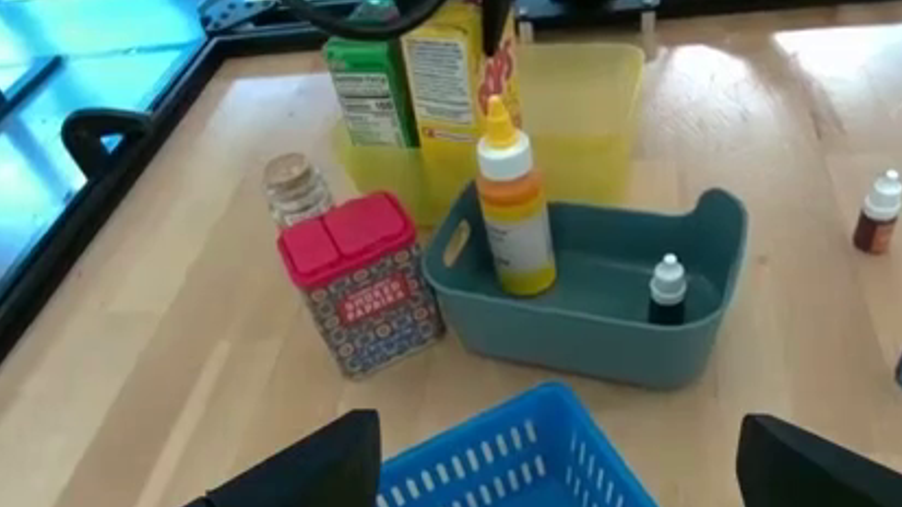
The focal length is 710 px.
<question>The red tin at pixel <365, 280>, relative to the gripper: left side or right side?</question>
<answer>left</answer>
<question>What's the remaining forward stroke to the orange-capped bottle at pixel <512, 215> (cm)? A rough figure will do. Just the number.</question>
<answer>27</answer>
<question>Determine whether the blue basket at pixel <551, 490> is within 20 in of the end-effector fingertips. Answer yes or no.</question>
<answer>Yes</answer>
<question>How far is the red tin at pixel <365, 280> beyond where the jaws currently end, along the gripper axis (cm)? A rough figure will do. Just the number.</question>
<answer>24</answer>
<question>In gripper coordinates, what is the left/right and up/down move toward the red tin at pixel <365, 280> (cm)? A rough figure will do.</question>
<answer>left: 7; down: 5</answer>
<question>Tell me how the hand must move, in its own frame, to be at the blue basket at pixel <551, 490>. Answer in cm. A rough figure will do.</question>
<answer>right: 2; down: 13; forward: 18</answer>
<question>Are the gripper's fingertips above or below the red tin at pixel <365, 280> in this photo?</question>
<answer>Below</answer>
